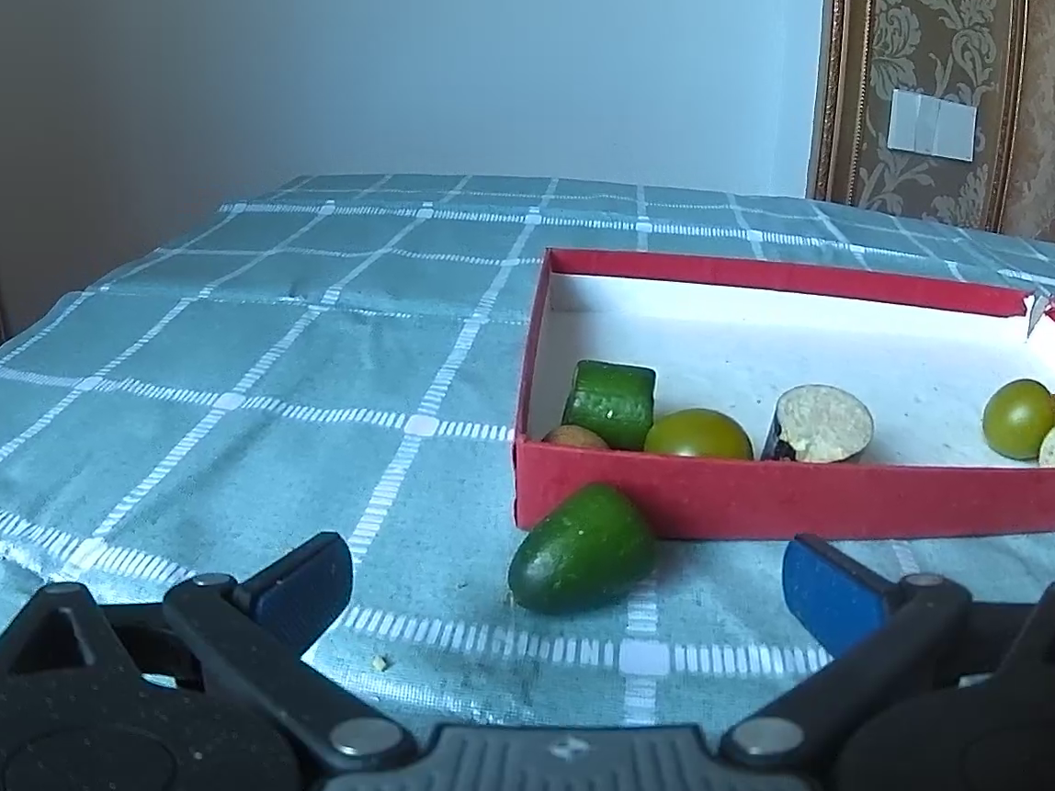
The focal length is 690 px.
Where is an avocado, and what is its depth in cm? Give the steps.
Location: (582, 548)
Edges: (524, 607), (639, 508)
Apparent span = sqrt((639 - 524)**2 + (607 - 508)**2) = 152 px
True span ~ 4.1 cm
Distance = focal length * true span / apparent span = 690 * 4.1 / 152 = 18.6 cm
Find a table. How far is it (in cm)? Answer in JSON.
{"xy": [221, 380], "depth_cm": 28.8}
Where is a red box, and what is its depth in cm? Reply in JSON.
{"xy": [856, 504], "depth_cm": 19.9}
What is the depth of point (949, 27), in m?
0.81
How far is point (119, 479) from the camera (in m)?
0.22
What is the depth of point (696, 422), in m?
0.21
